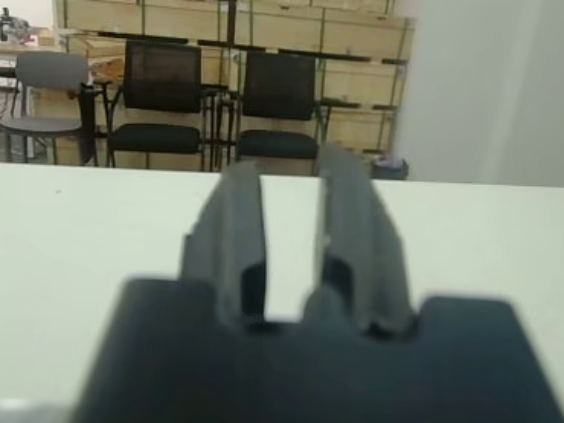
Input: Determine whether point (121, 12) is located at a distance greater than 400 cm from the camera. (Y/N)
Output: N
Input: Camera-to-point (26, 376) range (cm)?
Output: About 26 cm
Input: Who is nearer to the camera, point (214, 29) or point (551, 14)?
Output: Point (551, 14)
Input: Distance from point (531, 176) to point (26, 376) (cm)?
Output: About 271 cm
Input: Compute the norm of the vector from point (471, 87) to point (214, 29). Report lengths in cm.
Output: About 154 cm
Input: For this image, is point (537, 167) less than 200 cm away from the camera? (Y/N)
Output: N
Input: does point (471, 87) sit further than 500 cm away from the lens
(Y/N)
Output: N
